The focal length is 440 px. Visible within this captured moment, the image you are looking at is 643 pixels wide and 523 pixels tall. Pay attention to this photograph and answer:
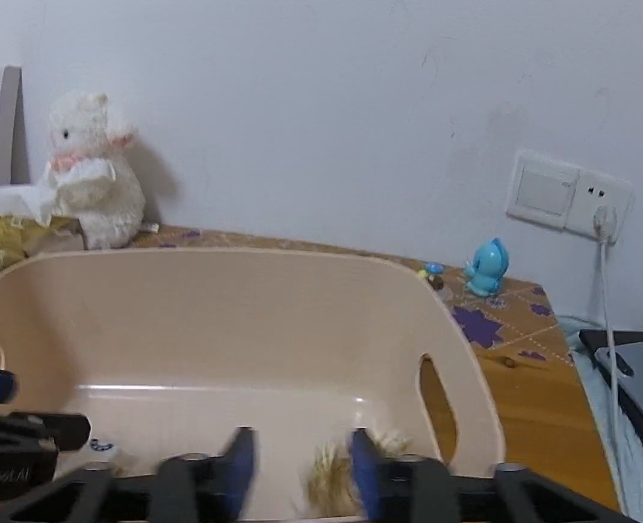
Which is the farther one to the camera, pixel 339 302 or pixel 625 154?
pixel 625 154

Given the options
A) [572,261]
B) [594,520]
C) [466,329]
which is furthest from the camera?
[572,261]

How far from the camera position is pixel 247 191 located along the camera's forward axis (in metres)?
0.63

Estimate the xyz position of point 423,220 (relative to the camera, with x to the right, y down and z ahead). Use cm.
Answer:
(13.6, -5.7, 59.4)

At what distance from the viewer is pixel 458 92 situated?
51.9 centimetres

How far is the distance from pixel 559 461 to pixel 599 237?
0.37 m

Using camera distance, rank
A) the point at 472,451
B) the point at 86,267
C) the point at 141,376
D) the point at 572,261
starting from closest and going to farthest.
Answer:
the point at 472,451, the point at 86,267, the point at 141,376, the point at 572,261

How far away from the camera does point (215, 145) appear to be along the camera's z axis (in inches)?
23.99

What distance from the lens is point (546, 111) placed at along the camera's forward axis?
500 mm

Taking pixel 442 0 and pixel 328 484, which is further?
pixel 442 0

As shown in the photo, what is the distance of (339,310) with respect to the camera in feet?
1.04

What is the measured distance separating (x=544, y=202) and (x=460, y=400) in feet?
1.42

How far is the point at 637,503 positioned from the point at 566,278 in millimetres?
335

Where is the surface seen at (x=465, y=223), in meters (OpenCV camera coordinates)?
(0.192, -0.055, 0.582)

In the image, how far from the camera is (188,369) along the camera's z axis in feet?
1.08

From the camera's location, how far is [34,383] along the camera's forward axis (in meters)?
0.28

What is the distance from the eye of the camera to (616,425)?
393mm

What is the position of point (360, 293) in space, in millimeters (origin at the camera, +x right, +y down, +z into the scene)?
(27, 22, 311)

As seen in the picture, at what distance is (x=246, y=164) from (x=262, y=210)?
0.232 feet

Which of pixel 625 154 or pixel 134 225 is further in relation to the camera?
pixel 134 225

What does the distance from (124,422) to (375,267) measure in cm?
21.5

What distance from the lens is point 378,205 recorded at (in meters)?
0.60

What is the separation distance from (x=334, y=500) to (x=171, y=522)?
0.19 meters
